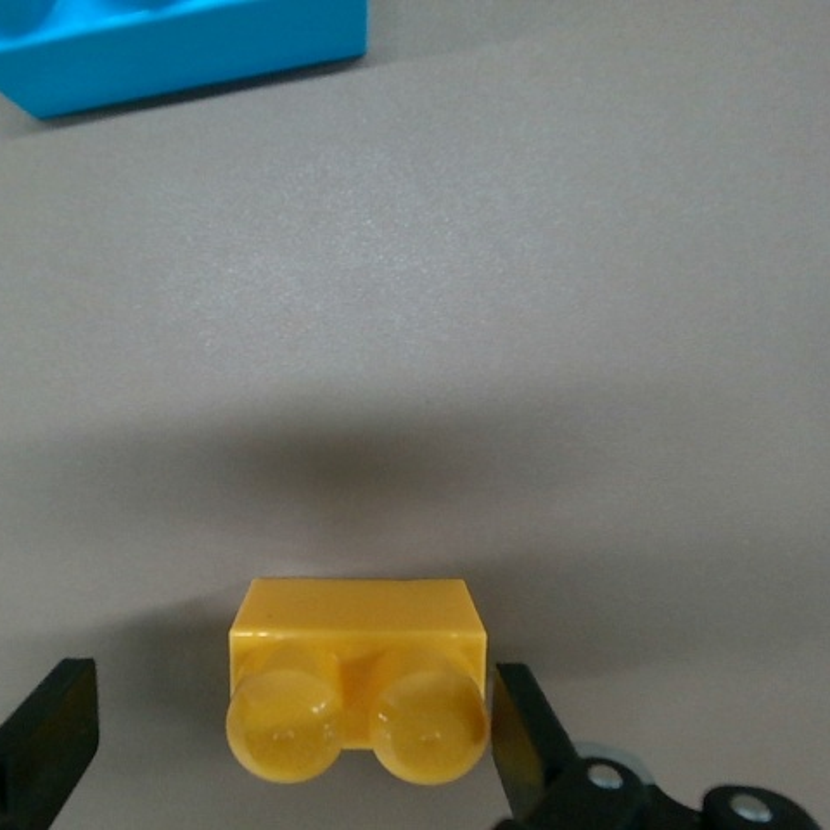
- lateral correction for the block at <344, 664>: right
